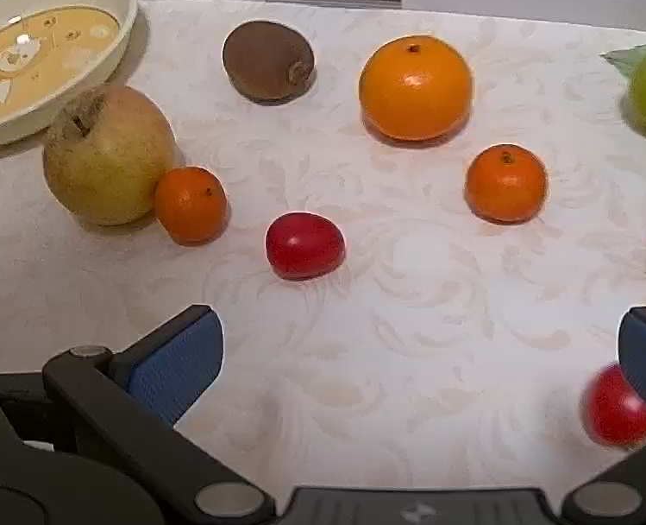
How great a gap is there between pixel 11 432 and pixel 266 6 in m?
0.426

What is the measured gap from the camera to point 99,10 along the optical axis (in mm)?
470

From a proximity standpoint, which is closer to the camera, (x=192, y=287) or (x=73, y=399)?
(x=73, y=399)

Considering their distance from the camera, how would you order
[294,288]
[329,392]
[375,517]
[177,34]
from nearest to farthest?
1. [375,517]
2. [329,392]
3. [294,288]
4. [177,34]

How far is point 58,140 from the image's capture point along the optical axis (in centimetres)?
31.1

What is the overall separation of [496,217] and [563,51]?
15.5 centimetres

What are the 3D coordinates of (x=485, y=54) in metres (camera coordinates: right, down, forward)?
(0.101, -0.130, 0.382)

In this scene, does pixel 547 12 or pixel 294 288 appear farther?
pixel 547 12

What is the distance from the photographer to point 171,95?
0.403m

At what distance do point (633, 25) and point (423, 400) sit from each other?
0.285 m

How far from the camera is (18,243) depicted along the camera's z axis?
0.342 metres

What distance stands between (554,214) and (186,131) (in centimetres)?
21.7

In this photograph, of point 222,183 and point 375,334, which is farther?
point 222,183

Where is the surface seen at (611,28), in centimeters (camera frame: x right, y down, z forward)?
(18.8, -15.1, 37.1)

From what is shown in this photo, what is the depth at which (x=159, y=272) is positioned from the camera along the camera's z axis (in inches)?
12.46

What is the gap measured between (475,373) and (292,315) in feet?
0.278

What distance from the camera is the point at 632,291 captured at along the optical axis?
267mm

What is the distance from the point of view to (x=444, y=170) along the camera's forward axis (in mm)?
331

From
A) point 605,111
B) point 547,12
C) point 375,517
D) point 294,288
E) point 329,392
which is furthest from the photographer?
point 547,12

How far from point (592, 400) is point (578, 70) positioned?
0.750 ft

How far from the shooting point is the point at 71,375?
88 millimetres

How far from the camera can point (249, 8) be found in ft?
1.463

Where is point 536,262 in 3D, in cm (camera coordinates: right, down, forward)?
(9.8, 0.1, 28.7)
